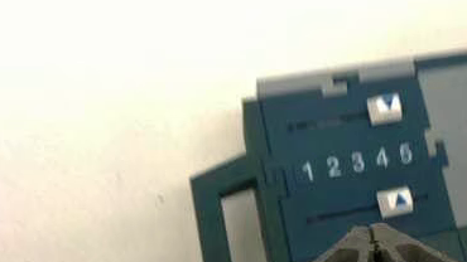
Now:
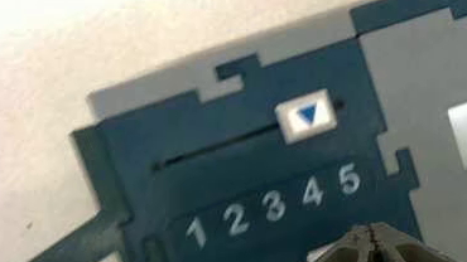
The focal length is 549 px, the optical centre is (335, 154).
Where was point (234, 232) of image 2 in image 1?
[332, 174]
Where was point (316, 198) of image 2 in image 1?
[384, 162]
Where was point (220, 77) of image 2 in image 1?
[335, 84]
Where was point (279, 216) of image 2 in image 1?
[361, 169]
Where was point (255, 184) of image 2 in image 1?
[348, 148]
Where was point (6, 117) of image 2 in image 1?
[163, 123]
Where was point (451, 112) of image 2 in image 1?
out of view
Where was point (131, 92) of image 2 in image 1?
[283, 83]
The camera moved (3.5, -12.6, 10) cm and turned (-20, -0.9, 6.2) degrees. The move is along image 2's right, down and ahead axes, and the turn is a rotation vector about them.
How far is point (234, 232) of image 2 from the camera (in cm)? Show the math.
Match in image 1: (332, 174)
Lens distortion: small
Without the rotation = (332, 174) rotated by (20, 0.9, -6.2) degrees = (332, -23)
Disparity in y = -23 - 232 = -255 px
Pixels from centre = -23 - 154 = -177 px
Depth = (focal length × move down - pixels from centre × move ahead) / disparity = (549 × (-12.6) - (-177) × 10) / (-255) = (-6917.4 - (-1770)) / (-255) = -5147.4 / (-255) = 20.2 cm
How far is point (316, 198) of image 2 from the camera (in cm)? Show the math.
Match in image 1: (384, 162)
Lens distortion: small
Without the rotation = (384, 162) rotated by (20, 0.9, -6.2) degrees = (386, -43)
Disparity in y = -43 - 198 = -241 px
Pixels from centre = -43 - 154 = -197 px
Depth = (focal length × move down - pixels from centre × move ahead) / disparity = (549 × (-12.6) - (-197) × 10) / (-241) = (-6917.4 - (-1970)) / (-241) = -4947.4 / (-241) = 20.5 cm
